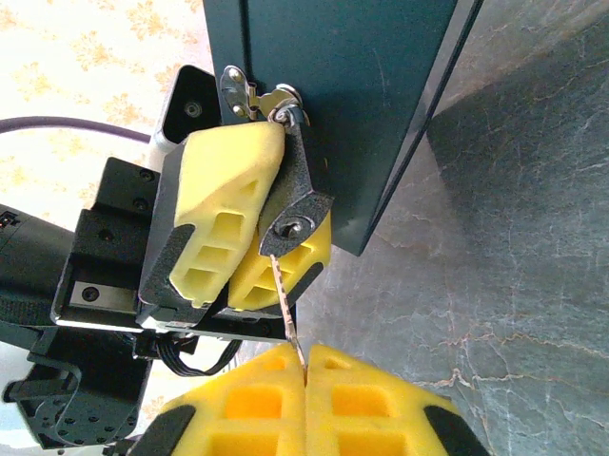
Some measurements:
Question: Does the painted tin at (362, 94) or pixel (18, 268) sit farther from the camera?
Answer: pixel (18, 268)

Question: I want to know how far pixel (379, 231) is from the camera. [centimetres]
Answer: approximately 28 cm

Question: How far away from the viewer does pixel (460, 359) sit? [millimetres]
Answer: approximately 173 mm

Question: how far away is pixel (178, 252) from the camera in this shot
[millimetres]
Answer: approximately 115 mm

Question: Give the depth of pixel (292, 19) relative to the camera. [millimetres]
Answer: approximately 109 mm

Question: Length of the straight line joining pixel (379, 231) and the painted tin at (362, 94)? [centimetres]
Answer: approximately 18 cm

